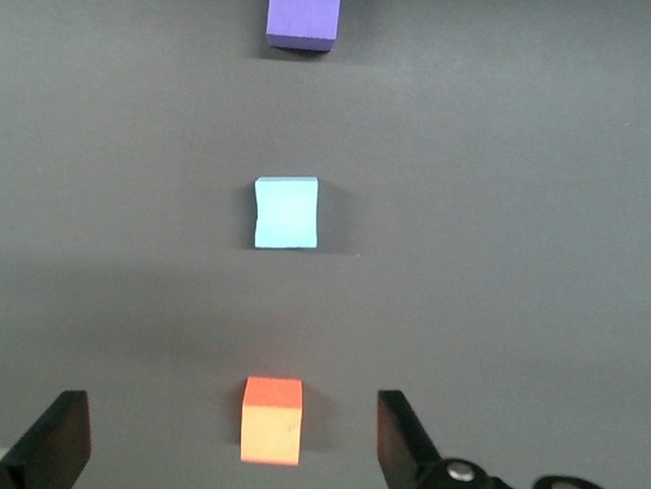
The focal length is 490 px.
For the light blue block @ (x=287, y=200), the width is 6cm.
